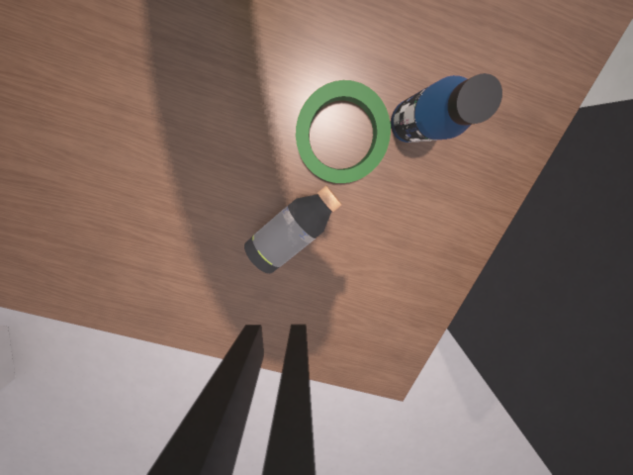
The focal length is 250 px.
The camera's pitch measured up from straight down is 20°.
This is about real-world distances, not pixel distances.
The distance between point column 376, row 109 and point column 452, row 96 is 10.4 cm.
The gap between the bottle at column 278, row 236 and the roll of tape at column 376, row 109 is 0.5 cm.
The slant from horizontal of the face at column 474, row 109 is 0°.
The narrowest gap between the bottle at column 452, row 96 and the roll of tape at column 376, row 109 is 0.6 cm.
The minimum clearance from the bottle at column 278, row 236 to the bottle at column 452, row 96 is 9.8 cm.
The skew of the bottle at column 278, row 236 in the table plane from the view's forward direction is 49°.
